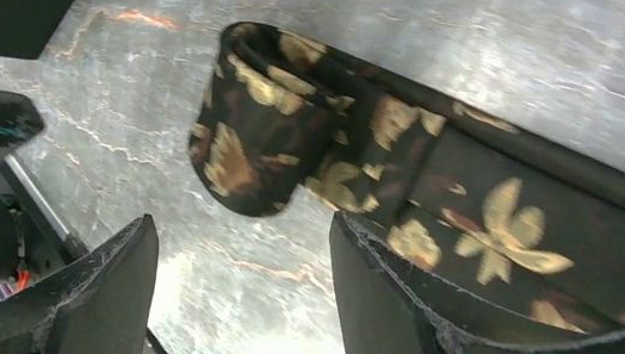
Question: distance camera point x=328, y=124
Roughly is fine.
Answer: 20 centimeters

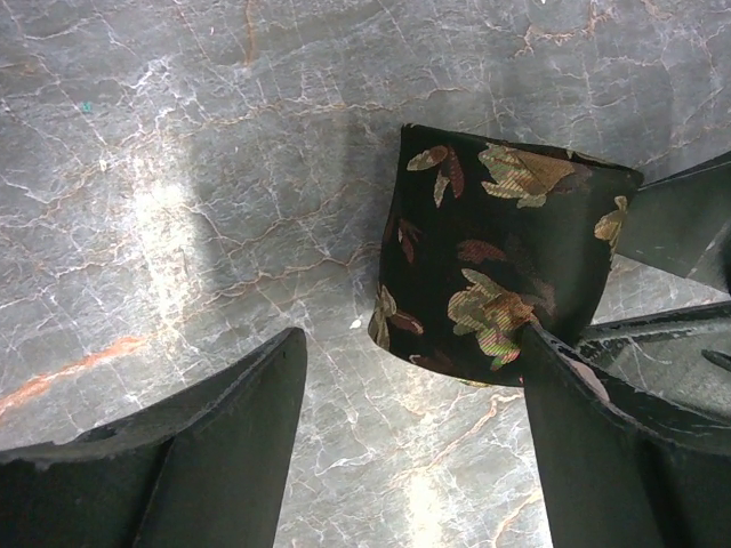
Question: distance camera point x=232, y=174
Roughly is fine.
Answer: 18 centimeters

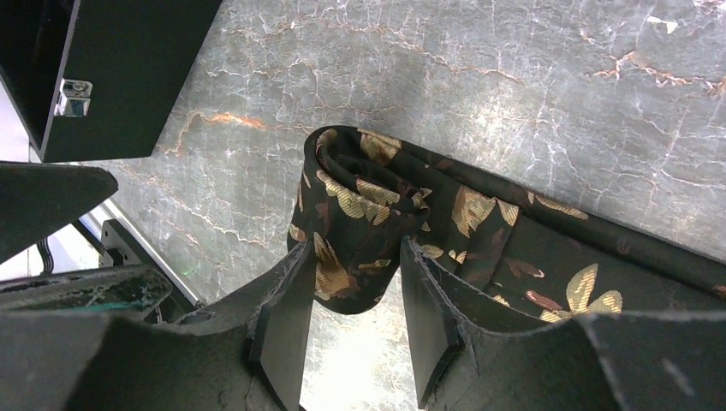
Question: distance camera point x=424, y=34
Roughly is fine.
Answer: 17 centimeters

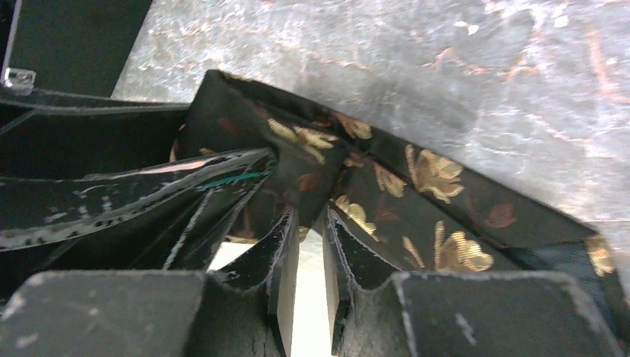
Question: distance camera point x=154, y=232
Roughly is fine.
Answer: 11 centimeters

